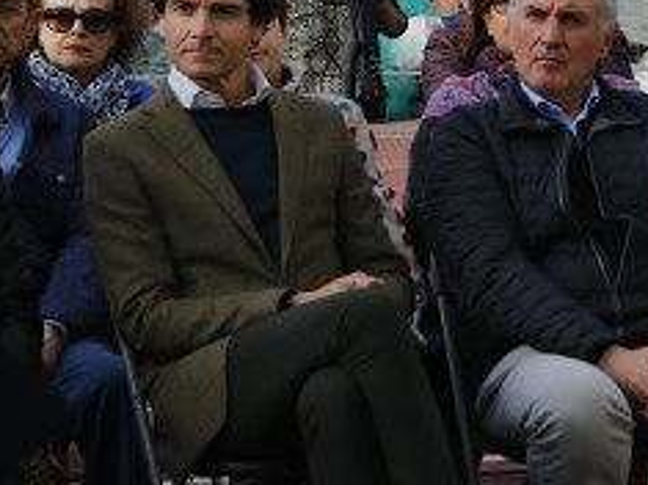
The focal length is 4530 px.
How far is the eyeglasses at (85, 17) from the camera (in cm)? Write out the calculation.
Edge pixels: (39, 19), (115, 21)
Physical size ~ 17.4 cm
Size in the image = sqrt((115 - 39)**2 + (21 - 19)**2) = 76 px
Distance from the camera = focal length * physical size / size in the image = 4530 * 17.4 / 76 = 1037.1 cm
